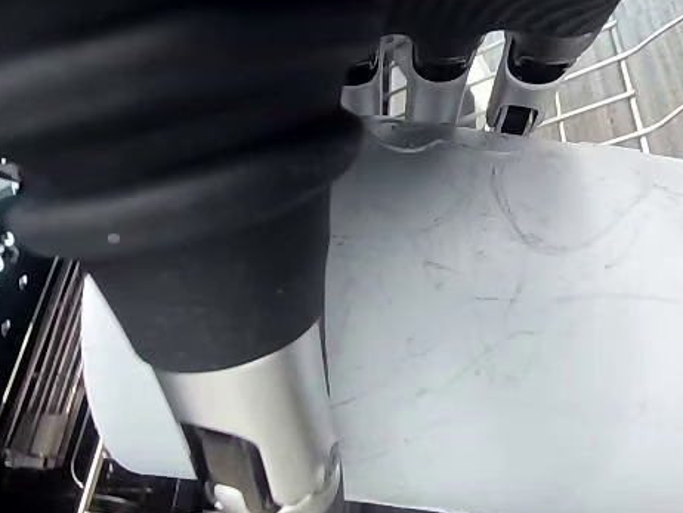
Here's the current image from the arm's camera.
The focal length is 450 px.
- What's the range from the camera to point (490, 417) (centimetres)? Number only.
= 8.2
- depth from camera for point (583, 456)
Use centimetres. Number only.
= 8.1
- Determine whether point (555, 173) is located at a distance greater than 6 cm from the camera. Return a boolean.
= True
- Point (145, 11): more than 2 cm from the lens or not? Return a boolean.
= True
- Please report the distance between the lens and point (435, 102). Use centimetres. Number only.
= 13.3
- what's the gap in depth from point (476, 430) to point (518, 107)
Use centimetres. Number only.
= 5.5
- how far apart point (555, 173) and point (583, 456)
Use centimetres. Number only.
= 5.5
